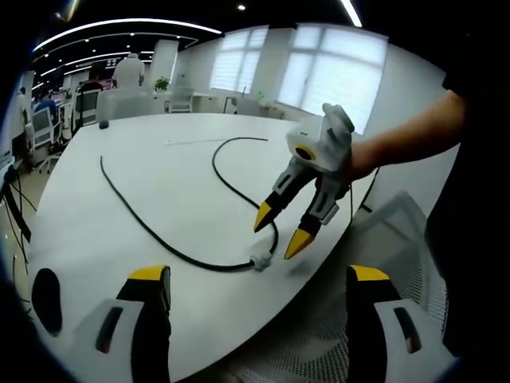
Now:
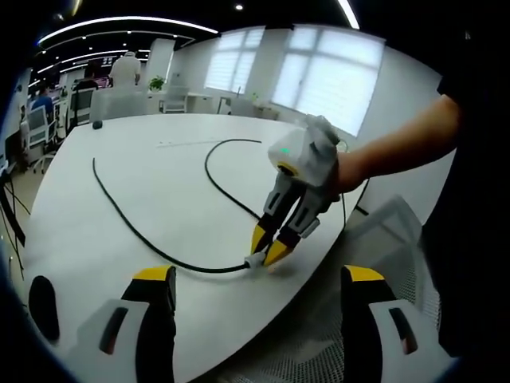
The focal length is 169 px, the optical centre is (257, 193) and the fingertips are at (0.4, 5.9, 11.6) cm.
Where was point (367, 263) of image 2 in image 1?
[373, 262]
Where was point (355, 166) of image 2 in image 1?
[367, 154]
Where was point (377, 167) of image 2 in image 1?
[387, 156]
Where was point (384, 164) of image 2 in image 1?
[394, 154]
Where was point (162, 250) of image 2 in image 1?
[170, 244]
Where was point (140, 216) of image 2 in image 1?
[150, 212]
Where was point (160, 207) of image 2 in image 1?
[169, 202]
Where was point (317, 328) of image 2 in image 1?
[322, 324]
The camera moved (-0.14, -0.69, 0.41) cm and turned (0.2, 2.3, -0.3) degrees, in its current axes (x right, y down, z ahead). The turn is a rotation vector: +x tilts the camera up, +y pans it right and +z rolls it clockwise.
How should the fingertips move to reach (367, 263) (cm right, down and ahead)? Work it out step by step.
Same point in image 1: (373, 262)
Lens distortion: too large to triangulate
Depth by eye: about 25.2 cm
Right of the camera: about 21.1 cm
Down from the camera: about 13.4 cm
From the fingertips = (right, down, depth) - fingertips = (21.1, 13.4, 25.2) - (0.4, 5.9, 11.6) = (20.7, 7.5, 13.6) cm
Would closing now pinch that exact spot? no
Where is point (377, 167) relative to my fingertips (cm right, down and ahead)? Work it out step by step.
Same point in image 1: (387, 156)
Lens distortion: too large to triangulate
Depth by eye: about 21.4 cm
Right of the camera: about 18.8 cm
Down from the camera: about -4.1 cm
From the fingertips = (right, down, depth) - fingertips = (18.8, -4.1, 21.4) - (0.4, 5.9, 11.6) = (18.4, -10.0, 9.8) cm
Would closing now pinch that exact spot? no
